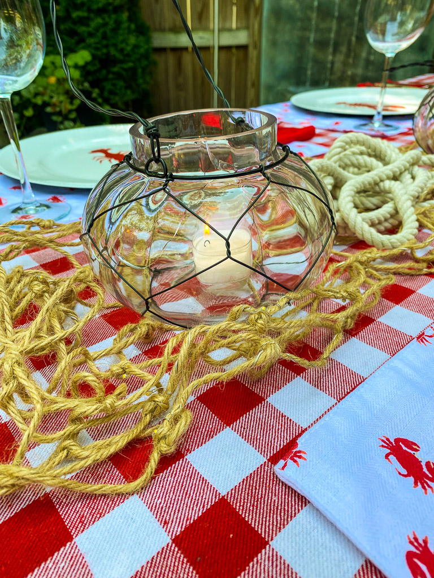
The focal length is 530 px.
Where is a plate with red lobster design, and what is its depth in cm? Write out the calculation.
Pixel: (360, 100)
Opposite edges: (291, 101), (420, 100)
Apparent size = √((420 - 291)² + (101 - 100)²) = 129 px
Real size ≈ 24.8 cm
Depth = focal length × real size / apparent size = 530 × 24.8 / 129 = 101.9 cm
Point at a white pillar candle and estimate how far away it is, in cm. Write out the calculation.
Pixel: (217, 252)
Opposite edges: (194, 263), (251, 249)
Apparent size = √((251 - 194)² + (263 - 249)²) = 59 px
Real size ≈ 3.9 cm
Depth = focal length × real size / apparent size = 530 × 3.9 / 59 = 35.0 cm
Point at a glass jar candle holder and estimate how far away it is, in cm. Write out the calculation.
Pixel: (208, 218)
Opposite edges: (83, 244), (328, 193)
Apparent size = √((328 - 83)² + (244 - 193)²) = 250 px
Real size ≈ 16.7 cm
Depth = focal length × real size / apparent size = 530 × 16.7 / 250 = 35.4 cm
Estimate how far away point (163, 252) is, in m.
0.38
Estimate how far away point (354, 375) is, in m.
0.33
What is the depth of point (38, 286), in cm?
37.3
